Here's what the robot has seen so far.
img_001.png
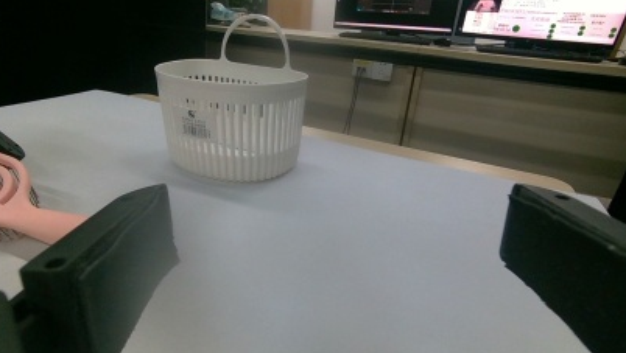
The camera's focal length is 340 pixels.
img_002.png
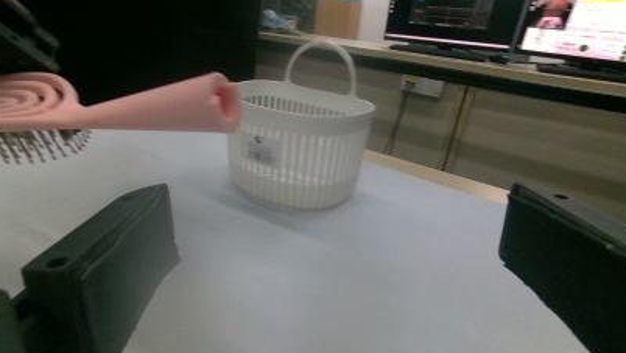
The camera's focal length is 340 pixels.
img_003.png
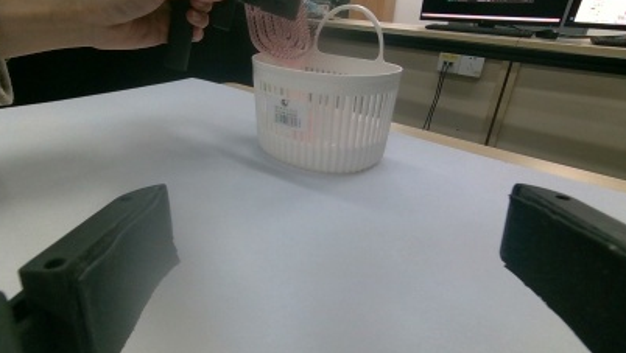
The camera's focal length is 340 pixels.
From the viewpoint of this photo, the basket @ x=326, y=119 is thirty-one centimetres away.
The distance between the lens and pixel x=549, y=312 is twenty centimetres.
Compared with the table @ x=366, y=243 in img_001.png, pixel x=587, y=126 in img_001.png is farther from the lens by one hundred one centimetres.
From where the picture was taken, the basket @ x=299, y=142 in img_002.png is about thirty-one centimetres away.
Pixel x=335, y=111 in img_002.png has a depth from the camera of thirty-nine centimetres.
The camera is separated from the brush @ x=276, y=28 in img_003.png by thirty-six centimetres.
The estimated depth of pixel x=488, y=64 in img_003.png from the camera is one hundred thirty-two centimetres.
